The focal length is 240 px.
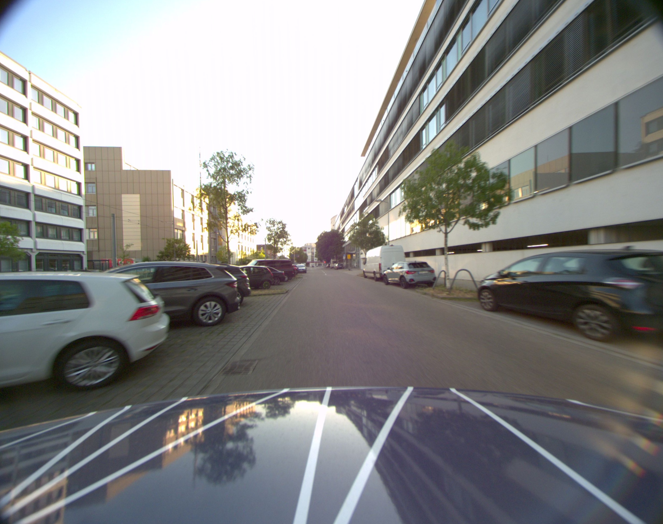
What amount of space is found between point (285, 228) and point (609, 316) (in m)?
24.8

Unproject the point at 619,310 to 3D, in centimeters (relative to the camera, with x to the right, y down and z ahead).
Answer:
(451, 76, 379)

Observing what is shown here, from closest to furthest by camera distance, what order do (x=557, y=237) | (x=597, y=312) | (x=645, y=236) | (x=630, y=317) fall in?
(x=630, y=317) → (x=597, y=312) → (x=645, y=236) → (x=557, y=237)

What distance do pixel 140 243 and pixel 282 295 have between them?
5231 cm

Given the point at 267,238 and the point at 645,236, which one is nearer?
the point at 645,236

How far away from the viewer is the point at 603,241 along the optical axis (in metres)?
8.34

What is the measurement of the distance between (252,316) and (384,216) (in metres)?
28.6

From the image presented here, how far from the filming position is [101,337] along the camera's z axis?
2.96 m

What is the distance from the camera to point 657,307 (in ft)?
11.7

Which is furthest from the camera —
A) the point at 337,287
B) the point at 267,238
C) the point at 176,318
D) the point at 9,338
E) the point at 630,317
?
the point at 267,238

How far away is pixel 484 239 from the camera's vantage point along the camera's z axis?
13.9 meters

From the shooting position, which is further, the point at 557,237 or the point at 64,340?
the point at 557,237

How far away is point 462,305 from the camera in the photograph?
27.6ft

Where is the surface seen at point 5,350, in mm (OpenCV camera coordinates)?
(-3500, 949, 2530)

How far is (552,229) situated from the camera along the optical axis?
9892mm

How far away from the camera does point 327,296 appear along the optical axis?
1172 cm

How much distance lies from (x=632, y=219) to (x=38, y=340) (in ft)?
44.2

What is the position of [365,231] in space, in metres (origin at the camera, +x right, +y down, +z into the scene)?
(3.40, -3.04, 24.32)

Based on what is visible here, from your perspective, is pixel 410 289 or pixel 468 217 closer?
pixel 468 217

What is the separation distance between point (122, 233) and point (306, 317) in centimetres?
5948

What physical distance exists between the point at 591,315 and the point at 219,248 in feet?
257

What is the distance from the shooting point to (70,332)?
9.26 ft

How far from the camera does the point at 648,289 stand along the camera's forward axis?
12.2ft
